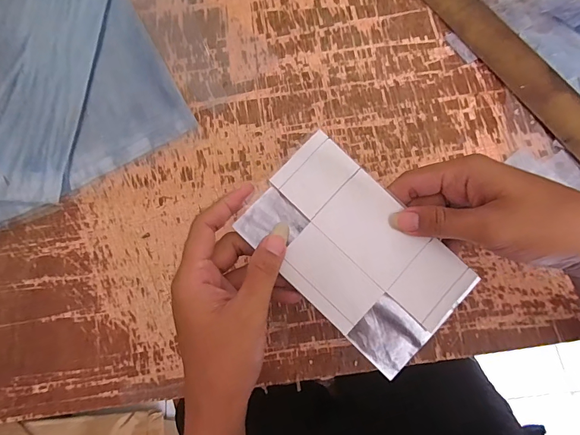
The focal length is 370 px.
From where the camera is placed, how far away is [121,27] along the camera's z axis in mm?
452

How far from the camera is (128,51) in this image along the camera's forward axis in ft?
1.445

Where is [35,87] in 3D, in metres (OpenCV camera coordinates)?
(-0.293, -0.150, 0.428)

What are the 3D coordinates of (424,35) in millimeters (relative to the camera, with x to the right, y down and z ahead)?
(157, -213, 434)

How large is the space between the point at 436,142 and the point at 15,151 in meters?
0.452

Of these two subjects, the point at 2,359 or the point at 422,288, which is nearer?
the point at 422,288

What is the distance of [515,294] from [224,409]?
0.914 feet

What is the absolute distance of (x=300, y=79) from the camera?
0.425 metres

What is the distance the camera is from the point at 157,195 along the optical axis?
15.44 inches

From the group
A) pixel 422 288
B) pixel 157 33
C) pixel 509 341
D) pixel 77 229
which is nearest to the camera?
pixel 422 288

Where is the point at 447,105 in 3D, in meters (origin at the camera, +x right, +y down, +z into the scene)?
(0.172, -0.122, 0.404)

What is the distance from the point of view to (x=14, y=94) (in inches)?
16.75

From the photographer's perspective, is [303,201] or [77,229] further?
[77,229]

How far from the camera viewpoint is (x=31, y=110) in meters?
0.416

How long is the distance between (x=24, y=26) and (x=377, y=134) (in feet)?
1.483

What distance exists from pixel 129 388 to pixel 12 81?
1.225ft

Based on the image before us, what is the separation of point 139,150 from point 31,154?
0.114 m

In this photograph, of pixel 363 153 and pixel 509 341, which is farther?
pixel 363 153

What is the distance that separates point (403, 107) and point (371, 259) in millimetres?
203

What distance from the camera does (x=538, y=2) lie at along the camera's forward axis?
1.406ft

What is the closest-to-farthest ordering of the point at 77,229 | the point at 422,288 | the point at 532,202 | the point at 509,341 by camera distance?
the point at 532,202, the point at 422,288, the point at 509,341, the point at 77,229

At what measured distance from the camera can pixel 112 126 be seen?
0.411m

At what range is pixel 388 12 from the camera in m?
0.445
